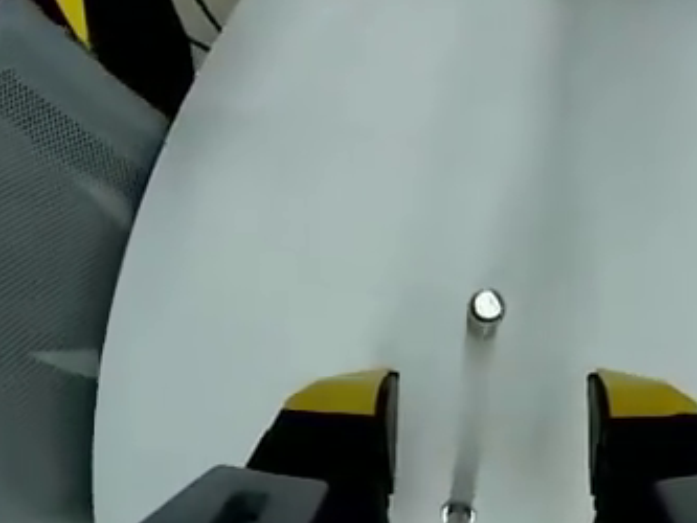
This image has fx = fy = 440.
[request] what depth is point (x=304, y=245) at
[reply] 0.258 m, roughly.
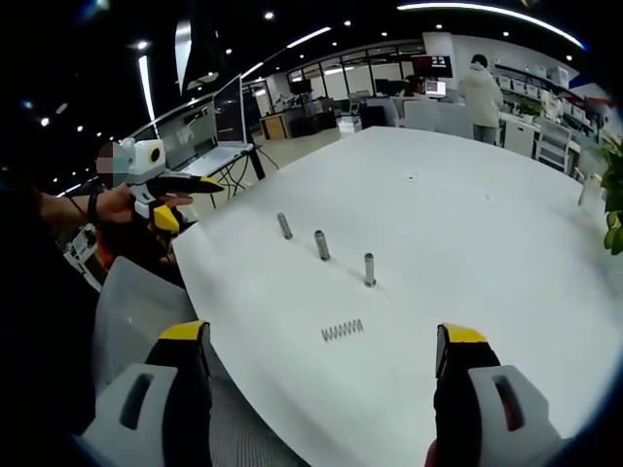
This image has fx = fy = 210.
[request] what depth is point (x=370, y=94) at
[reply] 4.527 m, roughly.
